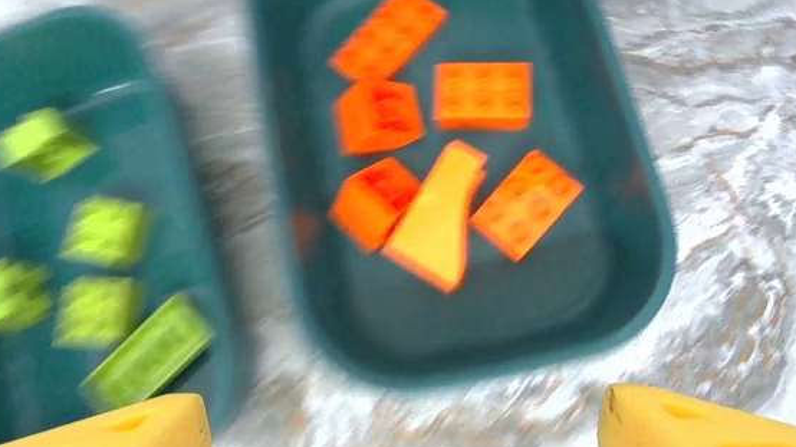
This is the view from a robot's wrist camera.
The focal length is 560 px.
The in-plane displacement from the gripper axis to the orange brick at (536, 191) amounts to 6.9 centimeters right and 4.3 centimeters down.
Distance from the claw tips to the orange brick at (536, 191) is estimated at 20.4 centimeters.
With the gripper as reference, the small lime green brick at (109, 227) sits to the left.
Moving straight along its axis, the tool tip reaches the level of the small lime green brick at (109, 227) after 20.5 centimeters.
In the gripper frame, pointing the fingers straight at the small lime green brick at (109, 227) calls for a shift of 15.9 centimeters left and 7.2 centimeters down.
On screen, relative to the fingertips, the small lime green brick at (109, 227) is higher.
